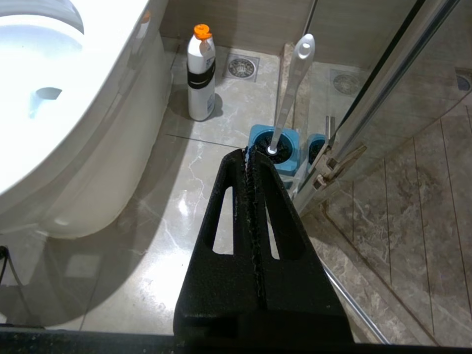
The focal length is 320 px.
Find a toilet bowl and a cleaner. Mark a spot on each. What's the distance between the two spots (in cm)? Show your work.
Toilet bowl: at (28, 72), depth ≈ 59.1 cm
Cleaner: at (202, 44), depth ≈ 64.5 cm
Gap across the image ≈ 32.9 cm
Depth gap = 64.5 - 59.1 = 5.4 cm
Straight-line distance = √(gap across the image² + depth gap²) = √(32.9² + 5.4²) = 33.3 cm
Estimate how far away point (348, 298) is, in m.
0.609
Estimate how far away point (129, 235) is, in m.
0.713
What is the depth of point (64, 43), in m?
0.551
